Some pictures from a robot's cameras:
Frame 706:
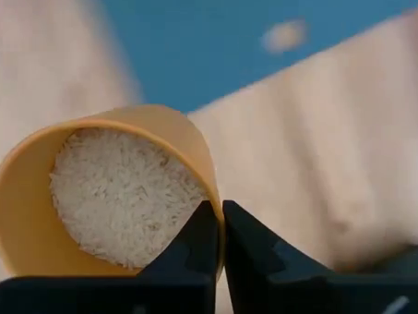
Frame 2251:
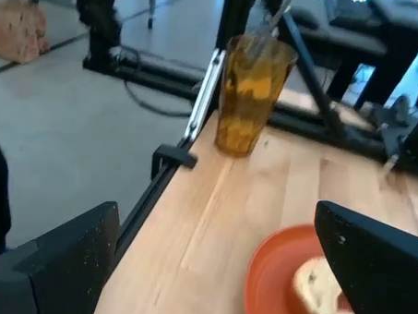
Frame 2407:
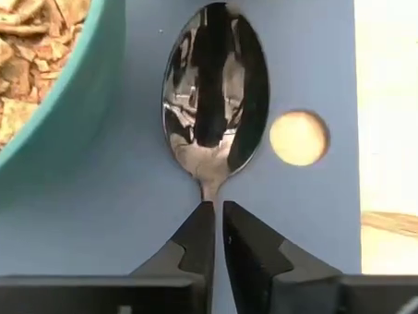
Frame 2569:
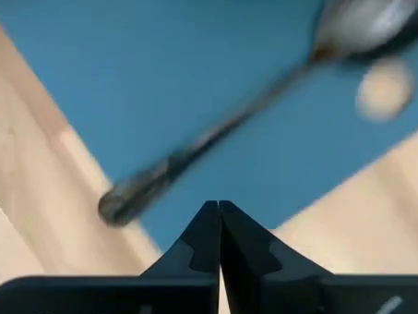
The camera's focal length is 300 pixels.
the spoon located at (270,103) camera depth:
150 mm.
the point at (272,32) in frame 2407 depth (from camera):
131 mm.
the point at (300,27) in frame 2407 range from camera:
133 mm.
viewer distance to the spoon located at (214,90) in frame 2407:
115 mm.
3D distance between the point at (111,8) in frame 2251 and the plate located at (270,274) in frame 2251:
505 mm.
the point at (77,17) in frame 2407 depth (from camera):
119 mm.
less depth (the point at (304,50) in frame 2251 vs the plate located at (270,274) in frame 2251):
The plate located at (270,274) in frame 2251.
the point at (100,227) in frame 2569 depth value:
159 mm.
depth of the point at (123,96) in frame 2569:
155 mm.
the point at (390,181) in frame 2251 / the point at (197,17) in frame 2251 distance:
4076 mm.
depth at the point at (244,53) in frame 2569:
151 mm.
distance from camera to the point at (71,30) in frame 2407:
118 mm.
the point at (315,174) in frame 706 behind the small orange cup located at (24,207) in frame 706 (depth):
177 mm.
